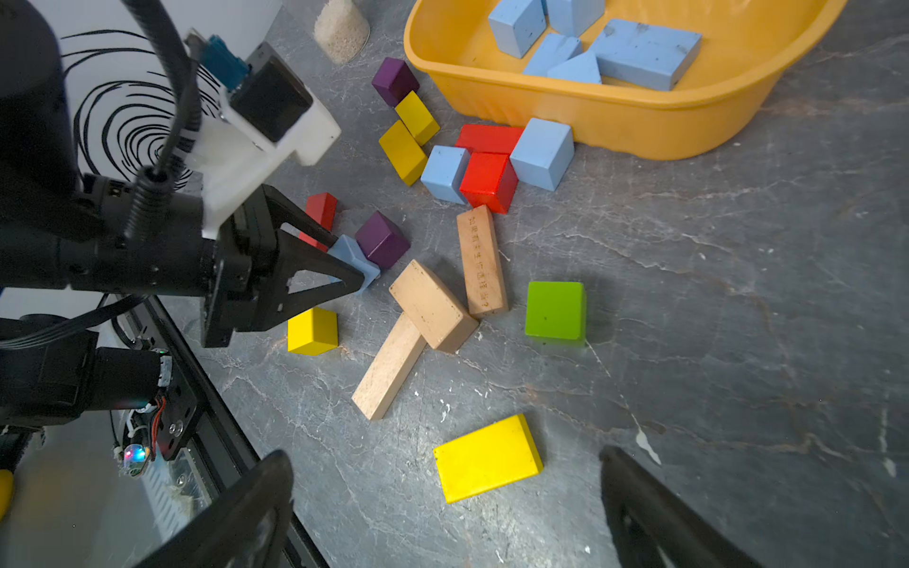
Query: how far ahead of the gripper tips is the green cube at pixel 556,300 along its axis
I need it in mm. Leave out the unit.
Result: 92
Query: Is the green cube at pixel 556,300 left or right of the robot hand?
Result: right
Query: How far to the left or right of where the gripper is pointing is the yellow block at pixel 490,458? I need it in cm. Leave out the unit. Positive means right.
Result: +2.6
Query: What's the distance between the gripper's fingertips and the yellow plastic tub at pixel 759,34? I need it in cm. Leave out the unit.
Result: 28.2
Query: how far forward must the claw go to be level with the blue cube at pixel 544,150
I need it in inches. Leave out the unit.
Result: 6.2
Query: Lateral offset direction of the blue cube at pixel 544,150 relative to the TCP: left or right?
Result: right
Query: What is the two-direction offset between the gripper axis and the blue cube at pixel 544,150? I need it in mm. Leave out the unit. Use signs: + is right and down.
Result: [+63, -67]
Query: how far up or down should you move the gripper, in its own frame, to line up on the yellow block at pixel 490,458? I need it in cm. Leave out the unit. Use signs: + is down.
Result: +8.1
